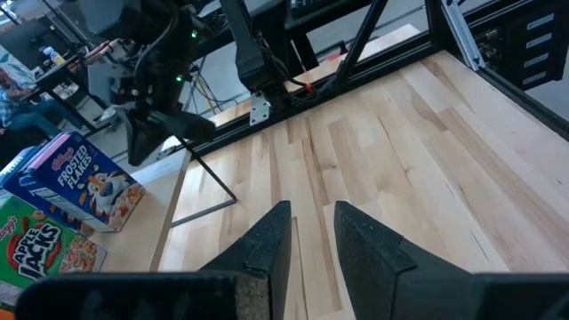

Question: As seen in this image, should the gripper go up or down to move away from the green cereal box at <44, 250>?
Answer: up

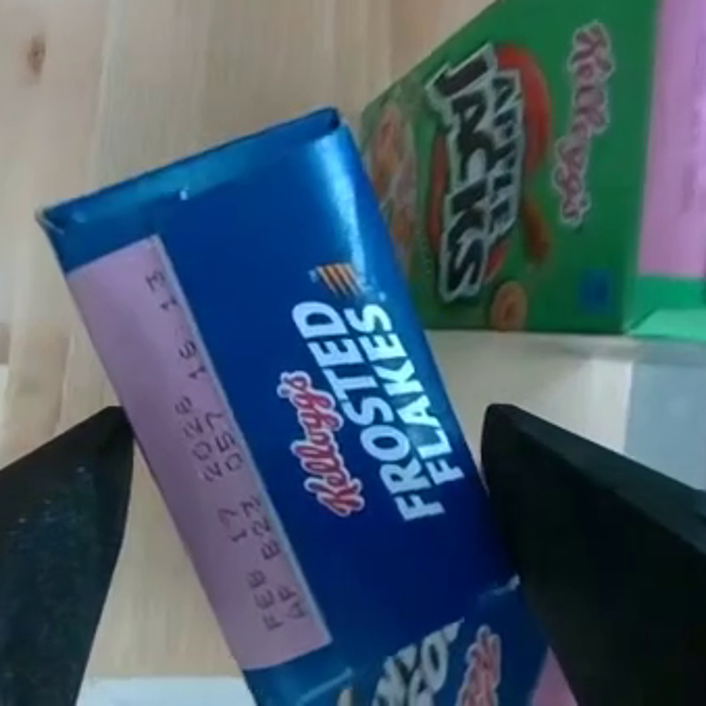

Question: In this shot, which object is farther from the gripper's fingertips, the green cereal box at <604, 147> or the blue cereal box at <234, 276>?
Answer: the green cereal box

